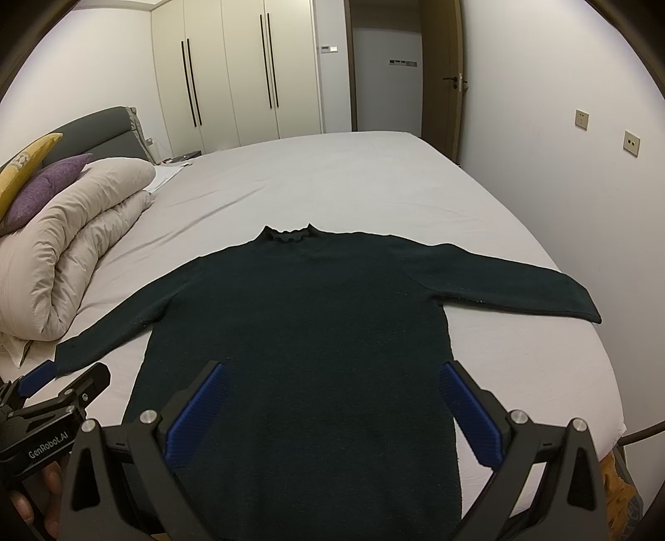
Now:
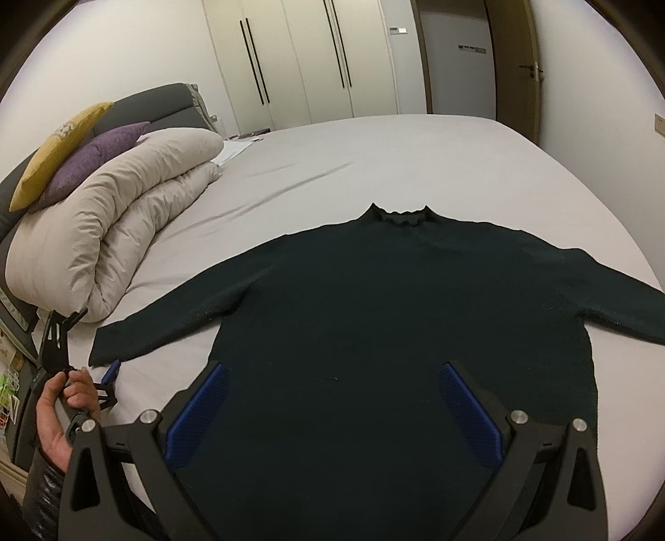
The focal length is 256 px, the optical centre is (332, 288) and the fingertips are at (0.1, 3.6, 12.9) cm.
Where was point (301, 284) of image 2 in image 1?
[207, 294]
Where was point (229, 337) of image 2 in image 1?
[158, 339]
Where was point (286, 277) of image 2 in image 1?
[197, 290]
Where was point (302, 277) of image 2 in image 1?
[208, 288]
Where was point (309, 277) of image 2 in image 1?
[213, 288]
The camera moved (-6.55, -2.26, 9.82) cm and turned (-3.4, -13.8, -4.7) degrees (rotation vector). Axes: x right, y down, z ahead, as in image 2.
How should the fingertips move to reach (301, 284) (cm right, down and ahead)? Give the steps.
Same point in image 1: (207, 294)
Lens distortion: too large to triangulate
Depth ≈ 31.2 cm
Right of the camera = (x − centre x) × depth ÷ focal length = (301 − 332) × 31.2 ÷ 256 = -3.8 cm
Down from the camera = (y − centre y) × depth ÷ focal length = (284 − 288) × 31.2 ÷ 256 = -0.5 cm
From the fingertips = (right, down, depth) − fingertips = (-3.8, -0.5, 31.2) − (0.1, 3.6, 12.9) = (-3.9, -4.1, 18.3) cm
If I closed now, would that point be between the fingertips? no
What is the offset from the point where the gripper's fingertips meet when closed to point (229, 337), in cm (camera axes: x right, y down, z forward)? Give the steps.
Same point in image 1: (158, 339)
Lens distortion: too large to triangulate
Depth ≈ 28.7 cm
Right of the camera ≈ -12.5 cm
Down from the camera ≈ 5.9 cm
From the fingertips = (right, down, depth) − fingertips = (-12.5, 5.9, 28.7) − (0.1, 3.6, 12.9) = (-12.6, 2.3, 15.8) cm
If I closed now, would that point be between the fingertips? no
